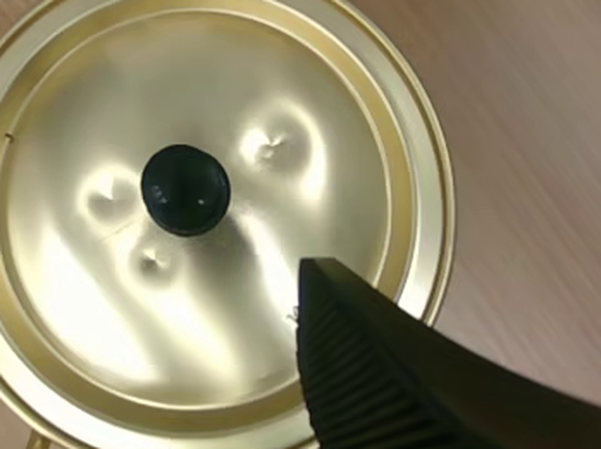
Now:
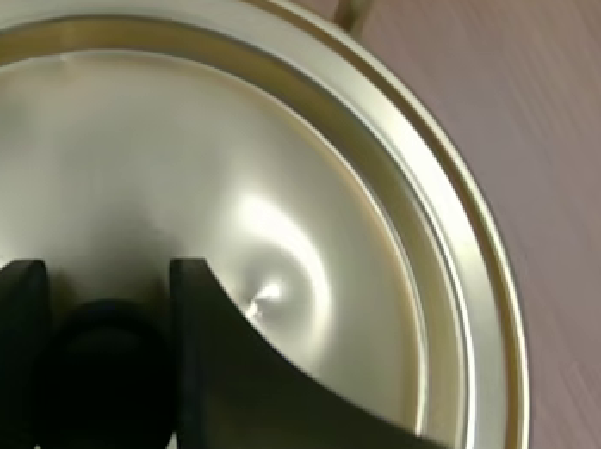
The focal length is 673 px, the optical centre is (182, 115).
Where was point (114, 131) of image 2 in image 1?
[163, 53]
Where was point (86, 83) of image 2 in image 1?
[143, 26]
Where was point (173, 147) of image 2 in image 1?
[200, 57]
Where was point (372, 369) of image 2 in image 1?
[344, 182]
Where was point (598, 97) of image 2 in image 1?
[556, 2]
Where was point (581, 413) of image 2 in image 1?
[565, 248]
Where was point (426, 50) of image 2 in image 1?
out of view
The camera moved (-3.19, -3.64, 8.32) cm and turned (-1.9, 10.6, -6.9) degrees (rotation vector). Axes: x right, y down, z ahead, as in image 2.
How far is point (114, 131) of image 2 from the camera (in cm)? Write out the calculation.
In image 1: (163, 53)
Lens distortion: small
With the camera's turn undone = (163, 53) rotated by (1.9, -10.6, 6.9) degrees = (46, 19)
Shift in y = 19 − 131 = -112 px
Pixels from centre = 19 − 115 = -96 px
Depth = (focal length × move down − pixels from centre × move ahead) ÷ shift = (673 × (-3.64) − (-96) × 8.32) ÷ (-112) = (-2449.72 − (-798.72)) ÷ (-112) = -1651 ÷ (-112) = 14.7 cm
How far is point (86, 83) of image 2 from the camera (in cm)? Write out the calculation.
In image 1: (143, 26)
Lens distortion: small
With the camera's turn undone = (143, 26) rotated by (1.9, -10.6, 6.9) degrees = (28, -11)
Shift in y = -11 − 83 = -94 px
Pixels from centre = -11 − 115 = -126 px
Depth = (focal length × move down − pixels from centre × move ahead) ÷ shift = (673 × (-3.64) − (-126) × 8.32) ÷ (-94) = (-2449.72 − (-1048.32)) ÷ (-94) = -1401.4 ÷ (-94) = 14.9 cm
